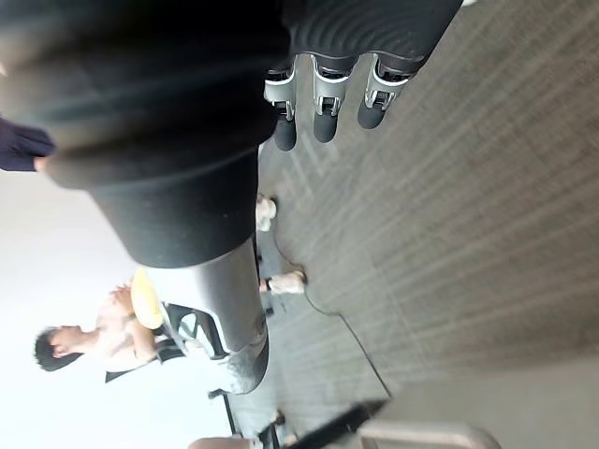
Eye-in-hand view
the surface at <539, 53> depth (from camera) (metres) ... 0.506
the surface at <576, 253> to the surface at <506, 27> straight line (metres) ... 0.451
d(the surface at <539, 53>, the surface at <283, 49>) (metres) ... 0.704
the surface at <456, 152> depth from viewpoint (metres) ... 0.670
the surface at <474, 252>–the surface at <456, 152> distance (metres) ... 0.241
